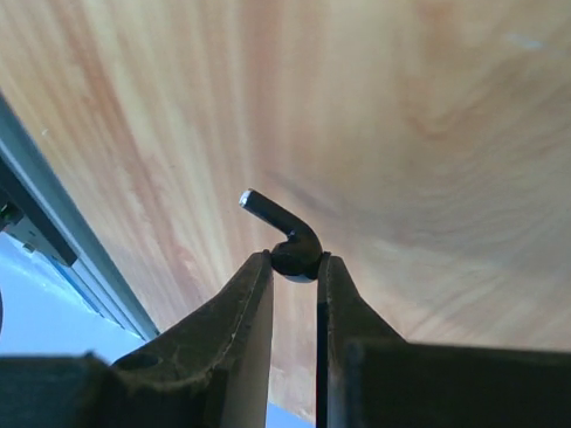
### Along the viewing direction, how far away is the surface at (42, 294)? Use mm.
That's 618 mm.

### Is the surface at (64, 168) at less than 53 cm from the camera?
yes

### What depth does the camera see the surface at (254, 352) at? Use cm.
Roughly 10.0 cm from the viewpoint.

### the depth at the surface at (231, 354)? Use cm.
Looks like 7.7 cm.

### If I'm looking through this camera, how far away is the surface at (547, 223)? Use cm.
The surface at (547, 223) sits about 11.3 cm away.

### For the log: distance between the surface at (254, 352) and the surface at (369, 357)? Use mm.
They're about 69 mm apart.

